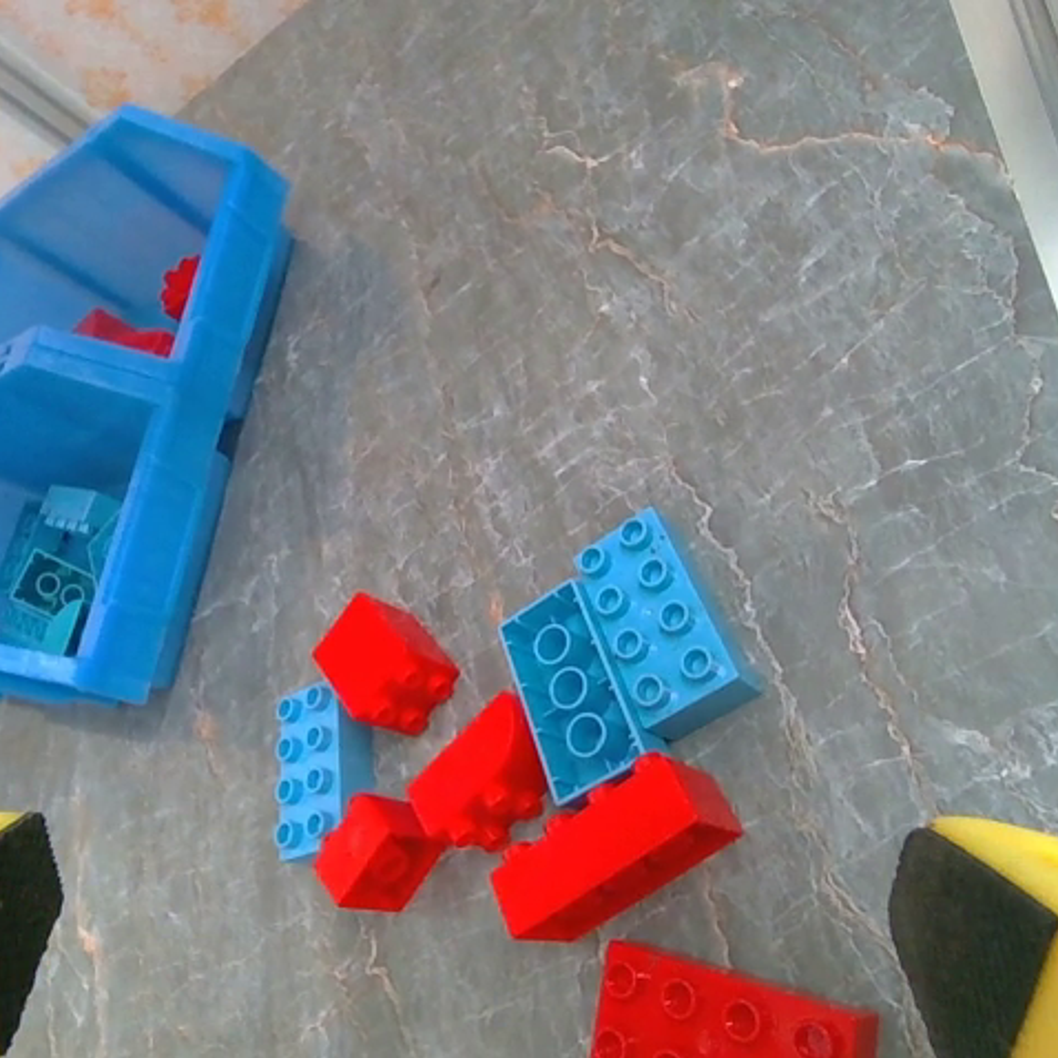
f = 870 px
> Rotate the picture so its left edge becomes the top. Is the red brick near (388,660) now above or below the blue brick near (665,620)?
above
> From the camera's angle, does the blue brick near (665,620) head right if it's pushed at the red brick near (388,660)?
no
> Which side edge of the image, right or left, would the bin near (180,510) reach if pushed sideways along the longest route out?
right
